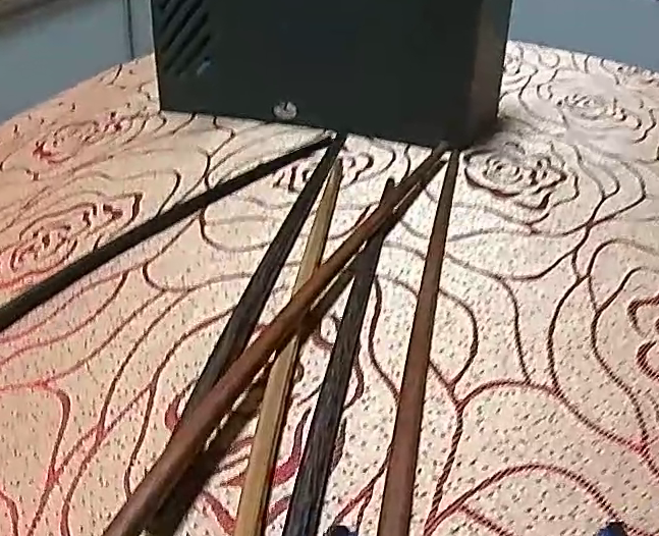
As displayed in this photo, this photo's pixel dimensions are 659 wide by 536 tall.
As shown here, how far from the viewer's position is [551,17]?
1.040m

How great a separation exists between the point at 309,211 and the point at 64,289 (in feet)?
0.343

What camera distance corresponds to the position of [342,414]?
0.167 metres

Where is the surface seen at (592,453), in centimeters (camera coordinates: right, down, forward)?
(6.8, 4.8, 14.9)

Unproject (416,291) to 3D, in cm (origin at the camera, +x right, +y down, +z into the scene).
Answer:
(3.0, 0.8, 21.4)

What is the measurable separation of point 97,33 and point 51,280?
2.630ft

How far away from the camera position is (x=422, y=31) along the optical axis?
11.54 inches

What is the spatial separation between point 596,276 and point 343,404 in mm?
113

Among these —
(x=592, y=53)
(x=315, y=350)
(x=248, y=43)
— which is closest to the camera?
(x=315, y=350)

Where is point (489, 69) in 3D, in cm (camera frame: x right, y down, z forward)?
(8.0, -10.9, 32.0)

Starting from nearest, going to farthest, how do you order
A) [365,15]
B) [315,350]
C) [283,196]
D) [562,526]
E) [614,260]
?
[562,526] < [315,350] < [614,260] < [283,196] < [365,15]

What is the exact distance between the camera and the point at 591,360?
0.592ft

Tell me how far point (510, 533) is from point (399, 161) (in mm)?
212

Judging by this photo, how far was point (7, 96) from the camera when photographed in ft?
2.566

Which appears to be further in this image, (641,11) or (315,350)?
(641,11)

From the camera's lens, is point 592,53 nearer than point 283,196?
No

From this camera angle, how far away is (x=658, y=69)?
3.213 feet

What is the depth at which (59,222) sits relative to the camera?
27.6 cm

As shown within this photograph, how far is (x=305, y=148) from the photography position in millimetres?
326

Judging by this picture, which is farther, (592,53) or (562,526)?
(592,53)

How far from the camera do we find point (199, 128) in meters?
0.363

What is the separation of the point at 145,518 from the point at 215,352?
0.217 ft

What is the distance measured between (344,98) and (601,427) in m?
0.233
